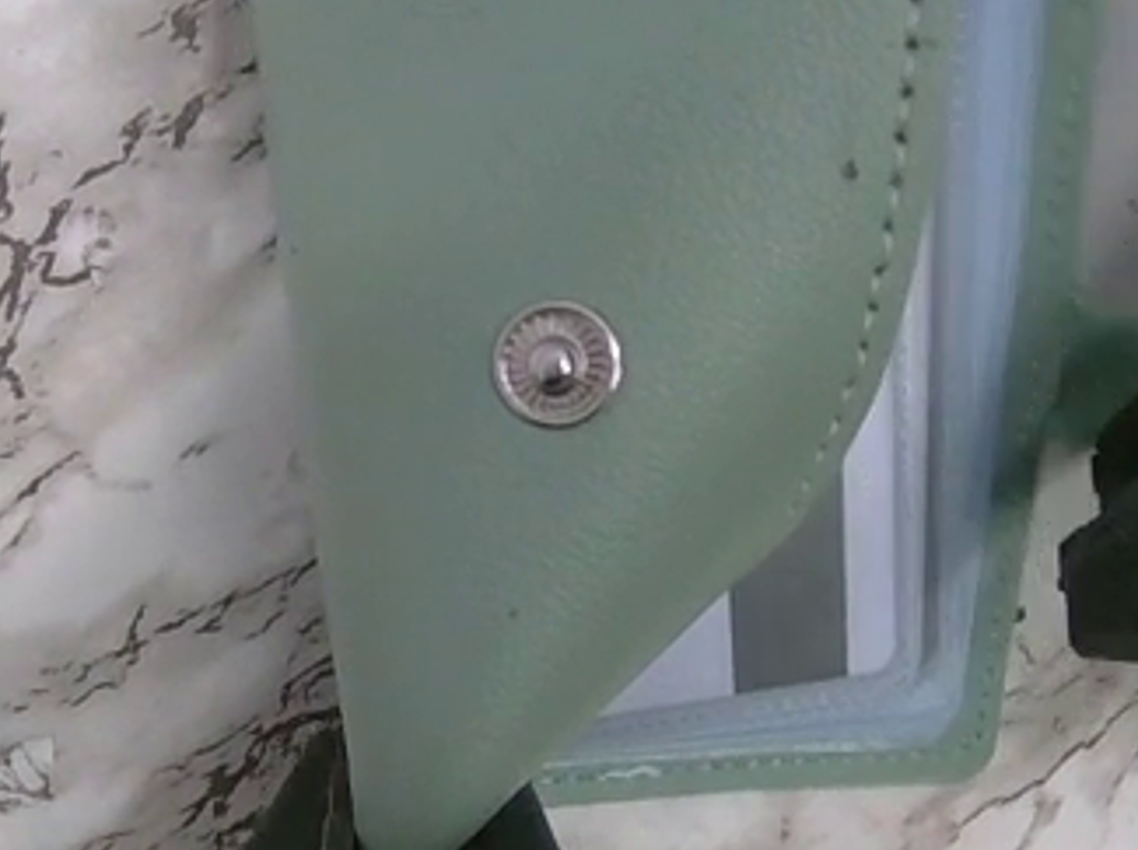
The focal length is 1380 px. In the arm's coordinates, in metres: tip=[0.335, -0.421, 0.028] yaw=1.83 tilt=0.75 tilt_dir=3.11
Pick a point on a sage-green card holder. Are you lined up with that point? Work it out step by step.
Sage-green card holder: pixel (607, 1)
Where the gripper would land, going straight down: (406, 747)
Offset right in the image ≈ 0.002 m
Offset up in the image ≈ 0.067 m
Image right, in the arm's axes = (cos(yaw), sin(yaw)) = (cos(1.83), sin(1.83)) = (-0.256, 0.967)
Image up, in the arm's axes = (-sin(yaw), cos(yaw)) = (-0.967, -0.256)
Move = offset right × image right + offset up × image up = 0.002 × (-0.256, 0.967) + 0.067 × (-0.967, -0.256) = (-0.065, -0.015) m
Target = tip + move = (0.335, -0.421) + (-0.065, -0.015) = (0.270, -0.436) m
Distance to move = √((-0.065)² + (-0.015)²) = 0.067 m
Lined up (within 0.02 m)? 0.067 ≥ 0.02, so no
